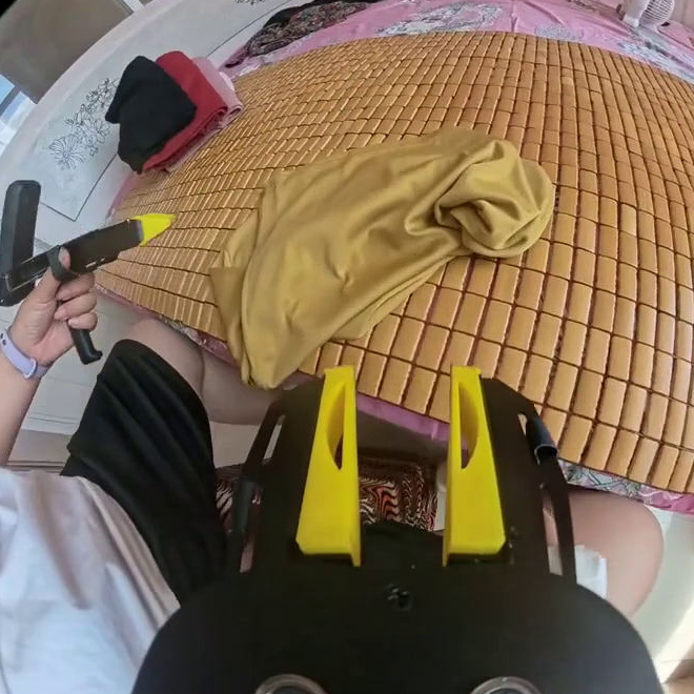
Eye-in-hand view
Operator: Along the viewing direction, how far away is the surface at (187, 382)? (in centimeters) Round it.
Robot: 39cm
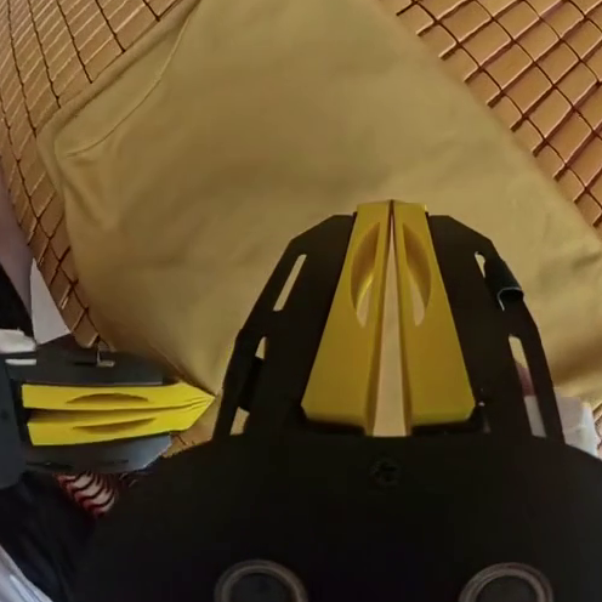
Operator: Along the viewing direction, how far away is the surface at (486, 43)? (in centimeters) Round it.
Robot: 15cm
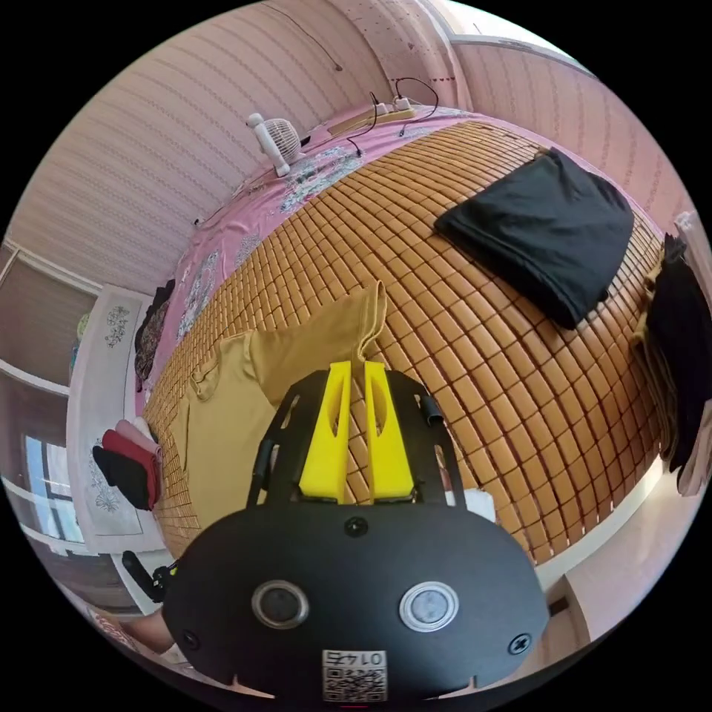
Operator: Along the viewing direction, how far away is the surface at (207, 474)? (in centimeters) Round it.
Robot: 34cm
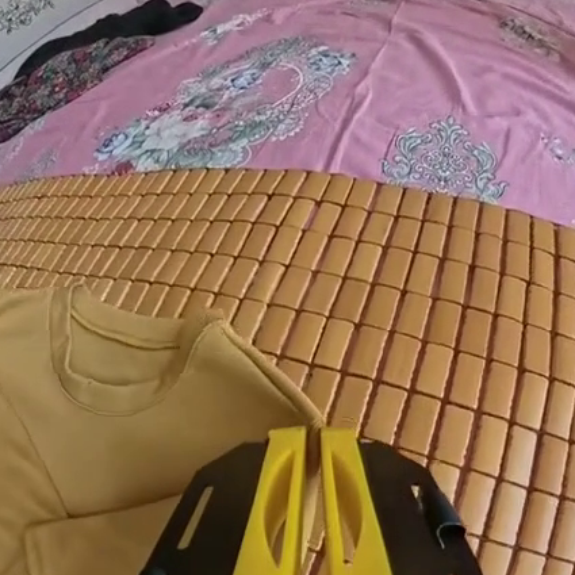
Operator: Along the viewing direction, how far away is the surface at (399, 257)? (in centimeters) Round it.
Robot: 27cm
